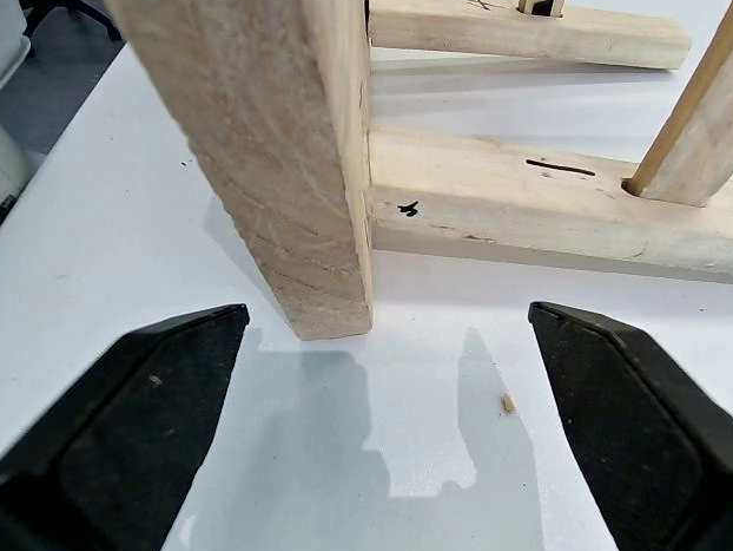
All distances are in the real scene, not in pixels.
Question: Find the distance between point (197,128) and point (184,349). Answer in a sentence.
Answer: distance from point (197,128) to point (184,349) is roughly 4.3 centimeters

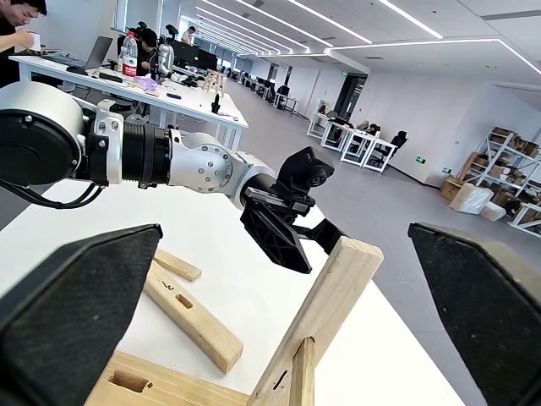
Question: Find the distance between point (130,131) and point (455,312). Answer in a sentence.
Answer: distance from point (130,131) to point (455,312) is roughly 29.4 centimeters

